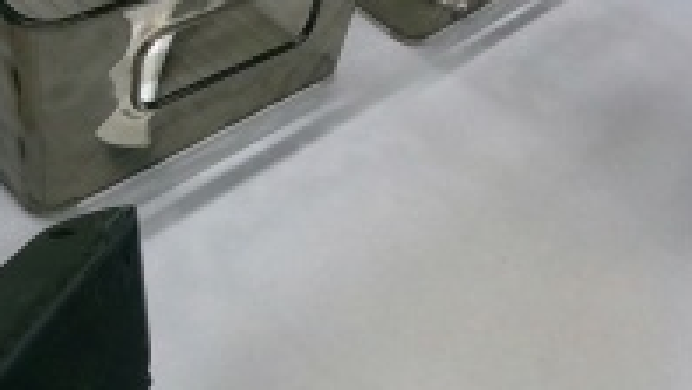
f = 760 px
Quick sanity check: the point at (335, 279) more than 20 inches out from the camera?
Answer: No.
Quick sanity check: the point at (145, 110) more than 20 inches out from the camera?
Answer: No.
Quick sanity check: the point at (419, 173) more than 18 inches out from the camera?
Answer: No.
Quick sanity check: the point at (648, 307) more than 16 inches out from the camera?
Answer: No.
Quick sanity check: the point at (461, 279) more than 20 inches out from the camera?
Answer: No.
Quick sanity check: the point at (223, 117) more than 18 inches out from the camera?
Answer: No.
